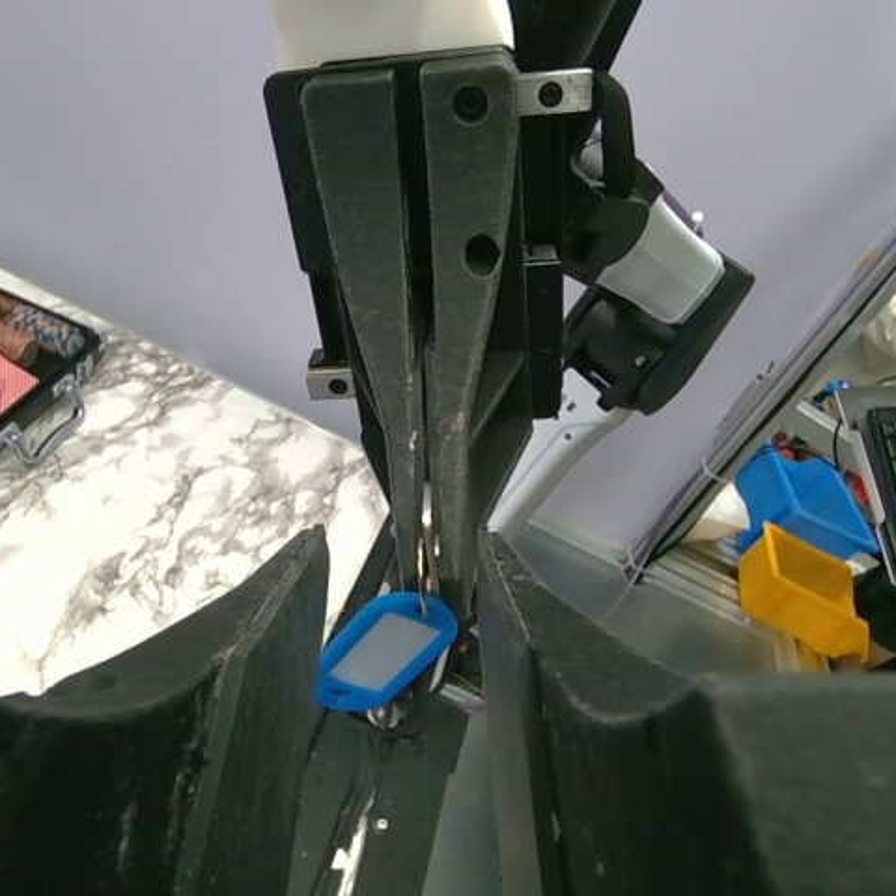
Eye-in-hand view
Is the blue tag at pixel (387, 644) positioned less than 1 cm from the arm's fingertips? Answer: No.
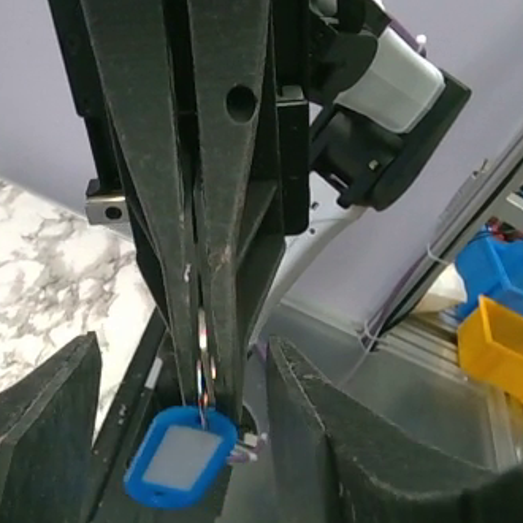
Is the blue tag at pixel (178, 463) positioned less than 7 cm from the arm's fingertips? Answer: Yes.
